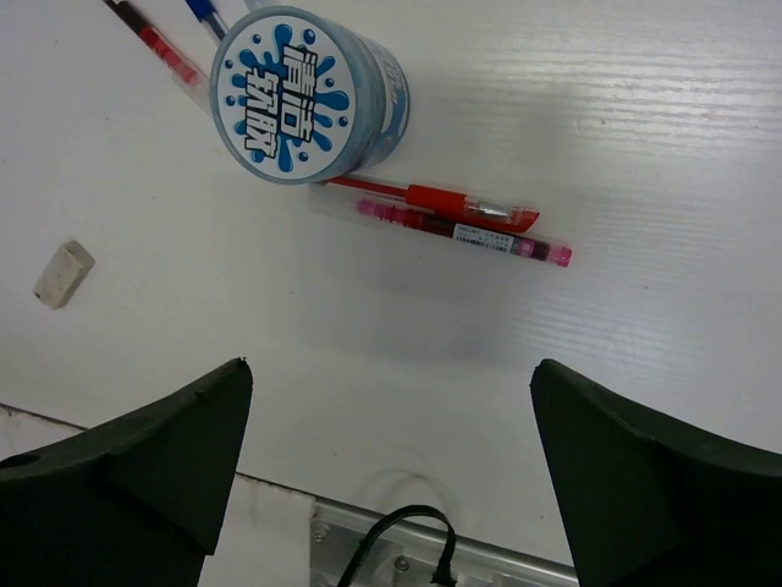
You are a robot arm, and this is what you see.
**Relative to where the hand is now, is the beige eraser left or right?**
Left

**The beige eraser: still ahead of the fingertips after they advance 20cm in the direction they face?**
No

